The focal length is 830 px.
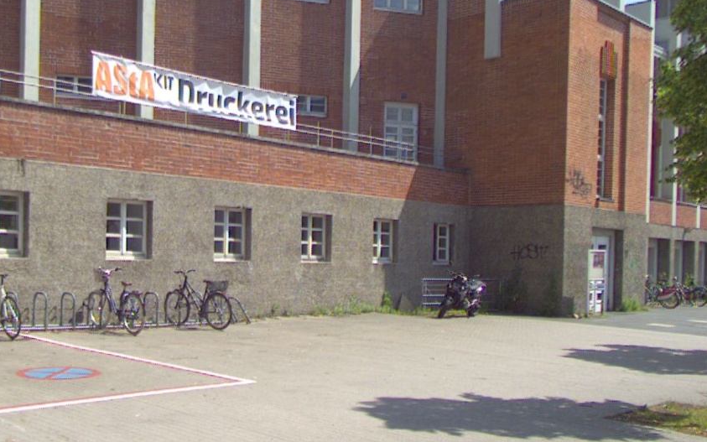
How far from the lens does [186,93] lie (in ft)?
59.3

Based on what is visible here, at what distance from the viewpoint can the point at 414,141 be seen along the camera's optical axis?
2742 cm

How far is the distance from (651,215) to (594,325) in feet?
52.3

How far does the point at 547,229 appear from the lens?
83.4ft

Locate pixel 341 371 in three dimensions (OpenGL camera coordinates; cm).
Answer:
(-17, -188, -1103)

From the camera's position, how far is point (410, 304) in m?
24.0

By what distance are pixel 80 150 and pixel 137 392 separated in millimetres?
8076

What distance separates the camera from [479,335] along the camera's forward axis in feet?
56.2

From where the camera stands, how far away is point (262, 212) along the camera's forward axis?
19.4 metres

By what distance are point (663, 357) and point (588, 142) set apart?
1201 centimetres

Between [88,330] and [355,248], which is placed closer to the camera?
[88,330]

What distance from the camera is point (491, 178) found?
87.1 ft

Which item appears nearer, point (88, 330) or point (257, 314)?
point (88, 330)

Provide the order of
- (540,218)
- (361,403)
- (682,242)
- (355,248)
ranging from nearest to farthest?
(361,403) → (355,248) → (540,218) → (682,242)

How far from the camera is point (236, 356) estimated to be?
39.4 feet

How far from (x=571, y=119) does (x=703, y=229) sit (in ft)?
59.1

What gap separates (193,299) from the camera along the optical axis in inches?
644

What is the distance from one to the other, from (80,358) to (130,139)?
671 centimetres

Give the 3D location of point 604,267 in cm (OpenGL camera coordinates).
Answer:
(688, -129, -2562)

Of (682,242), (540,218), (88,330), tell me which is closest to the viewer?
(88,330)

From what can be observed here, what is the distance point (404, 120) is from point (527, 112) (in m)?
3.61

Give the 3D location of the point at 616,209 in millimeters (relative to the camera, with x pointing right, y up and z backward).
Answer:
(7731, 288, -27665)

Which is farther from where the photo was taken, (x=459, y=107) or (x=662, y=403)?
(x=459, y=107)
